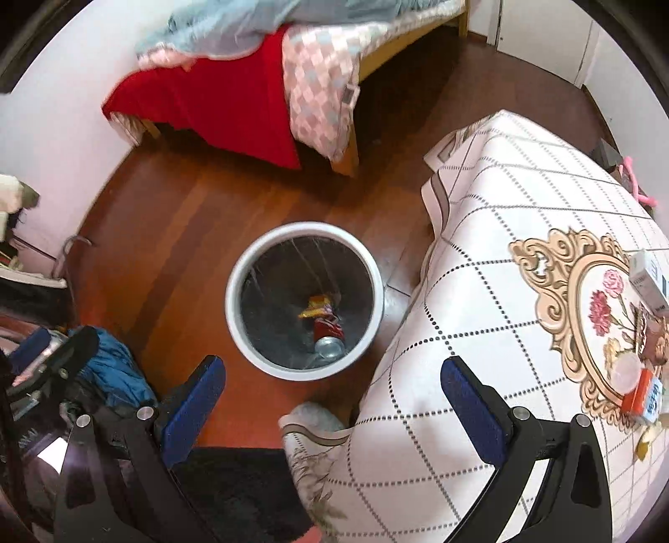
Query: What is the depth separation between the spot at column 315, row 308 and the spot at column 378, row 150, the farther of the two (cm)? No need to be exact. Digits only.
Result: 21
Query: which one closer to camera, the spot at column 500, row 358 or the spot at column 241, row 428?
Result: spot at column 500, row 358
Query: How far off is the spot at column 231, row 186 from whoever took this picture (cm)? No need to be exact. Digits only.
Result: 85
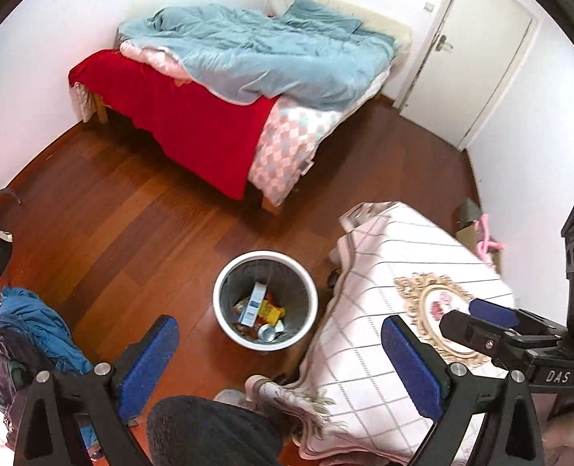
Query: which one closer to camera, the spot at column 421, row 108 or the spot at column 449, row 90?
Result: spot at column 449, row 90
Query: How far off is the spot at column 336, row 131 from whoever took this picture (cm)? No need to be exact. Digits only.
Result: 156
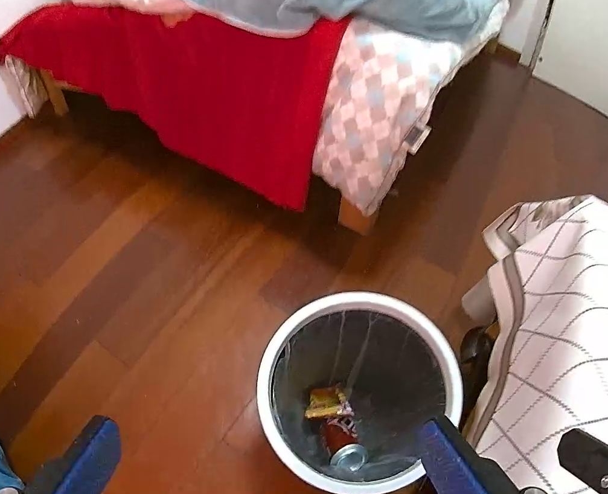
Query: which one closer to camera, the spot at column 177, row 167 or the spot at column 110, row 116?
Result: spot at column 177, row 167
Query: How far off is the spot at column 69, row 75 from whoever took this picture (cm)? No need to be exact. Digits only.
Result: 94
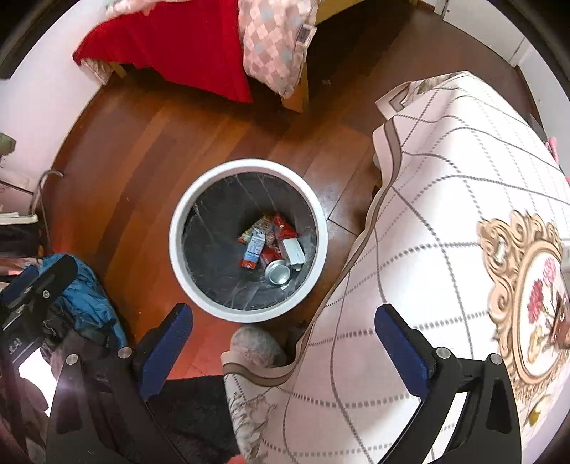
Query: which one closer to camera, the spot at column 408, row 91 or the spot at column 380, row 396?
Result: spot at column 380, row 396
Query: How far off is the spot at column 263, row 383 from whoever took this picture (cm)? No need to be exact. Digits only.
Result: 27
